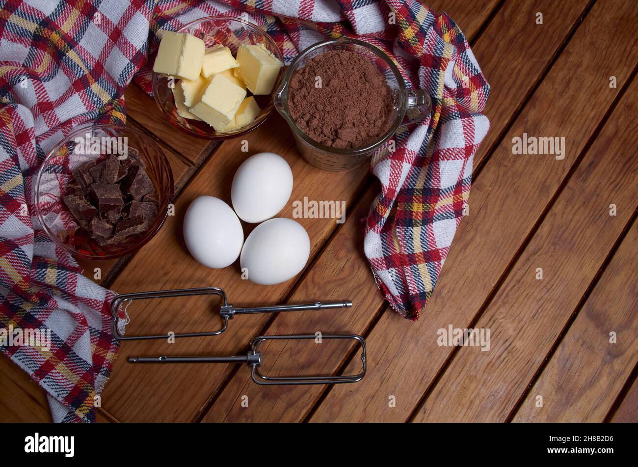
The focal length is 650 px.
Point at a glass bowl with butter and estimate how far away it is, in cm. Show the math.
Location: (216, 76)
Edge pixels: (153, 93), (282, 60)
Apparent size = √((282 - 153)² + (93 - 60)²) = 133 px
Real size ≈ 10.0 cm
Distance = focal length × real size / apparent size = 650 × 10.0 / 133 = 48.9 cm
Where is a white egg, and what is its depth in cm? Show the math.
Location: (212, 232)
Edge pixels: (199, 196), (225, 266)
Apparent size = √((225 - 199)² + (266 - 196)²) = 75 px
Real size ≈ 5.5 cm
Distance = focal length × real size / apparent size = 650 × 5.5 / 75 = 47.7 cm
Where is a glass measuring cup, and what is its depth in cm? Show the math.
Location: (401, 106)
Edge pixels: (291, 129), (423, 90)
Apparent size = √((423 - 291)² + (129 - 90)²) = 138 px
Real size ≈ 10.2 cm
Distance = focal length × real size / apparent size = 650 × 10.2 / 138 = 48.0 cm
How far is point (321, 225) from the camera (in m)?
0.524
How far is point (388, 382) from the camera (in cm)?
51.6
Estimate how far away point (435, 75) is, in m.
0.501
